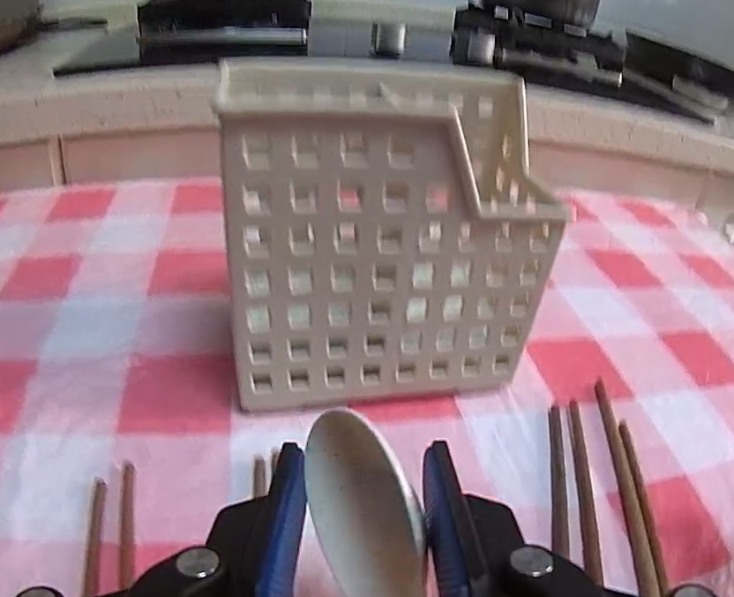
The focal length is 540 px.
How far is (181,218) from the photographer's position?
0.417 m

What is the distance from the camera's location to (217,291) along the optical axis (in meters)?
0.337

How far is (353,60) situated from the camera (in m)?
0.530

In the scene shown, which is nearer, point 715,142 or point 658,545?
point 658,545

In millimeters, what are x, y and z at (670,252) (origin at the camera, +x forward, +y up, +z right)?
(467, 48, 293)

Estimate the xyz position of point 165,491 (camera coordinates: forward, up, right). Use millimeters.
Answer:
(212, -82, -87)

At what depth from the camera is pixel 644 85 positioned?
78.6 centimetres

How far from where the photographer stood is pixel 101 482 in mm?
208

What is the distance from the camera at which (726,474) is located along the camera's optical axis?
0.798 feet

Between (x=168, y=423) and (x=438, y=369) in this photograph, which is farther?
(x=438, y=369)

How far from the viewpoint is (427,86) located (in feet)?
0.845

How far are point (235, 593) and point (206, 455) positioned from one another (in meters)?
0.174

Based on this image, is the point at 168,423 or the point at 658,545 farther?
the point at 168,423

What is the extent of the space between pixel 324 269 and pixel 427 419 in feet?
0.322

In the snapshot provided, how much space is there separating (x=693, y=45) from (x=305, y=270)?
135.9 cm

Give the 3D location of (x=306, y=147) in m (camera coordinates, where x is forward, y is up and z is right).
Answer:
(0.185, 0.053, -0.021)

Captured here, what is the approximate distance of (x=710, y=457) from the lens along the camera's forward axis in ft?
0.830

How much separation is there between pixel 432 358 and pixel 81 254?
0.882 ft

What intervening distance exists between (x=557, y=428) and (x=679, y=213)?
0.441 metres

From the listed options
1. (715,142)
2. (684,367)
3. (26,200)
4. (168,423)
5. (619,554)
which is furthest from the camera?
(715,142)

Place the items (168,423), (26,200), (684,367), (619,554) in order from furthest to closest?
(26,200) > (684,367) > (168,423) > (619,554)

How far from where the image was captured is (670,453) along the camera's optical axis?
0.255 m

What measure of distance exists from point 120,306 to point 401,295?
188 mm
